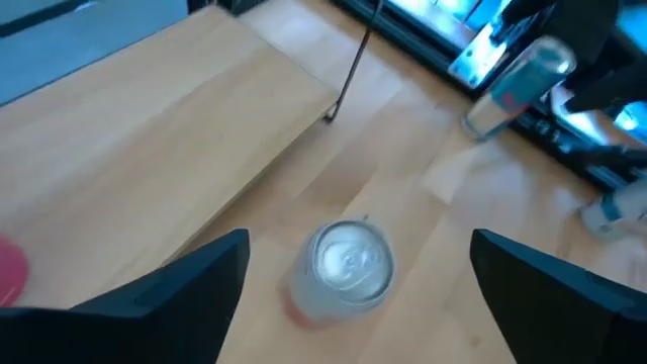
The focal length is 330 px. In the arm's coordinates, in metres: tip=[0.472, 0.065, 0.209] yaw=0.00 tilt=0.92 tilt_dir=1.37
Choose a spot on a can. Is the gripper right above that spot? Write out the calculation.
Can: pixel (347, 265)
Where the gripper would land: (276, 328)
Gap right in the image ≈ 0.026 m
Gap up in the image ≈ 0.021 m
Image right, in the arm's axes = (cos(yaw), sin(yaw)) = (cos(0.00), sin(0.00)) = (1.000, 0.000)
Image up, in the arm's axes = (-sin(yaw), cos(yaw)) = (0.000, 1.000)
Move = gap right × image right + gap up × image up = 0.026 × (1.000, 0.000) + 0.021 × (0.000, 1.000) = (0.026, 0.021) m
Goal = tip + move = (0.472, 0.065) + (0.026, 0.021) = (0.498, 0.086) m
Distance to move = √(0.026² + 0.021²) = 0.033 m
Lined up (within 0.02 m)? 0.033 ≥ 0.02, so no
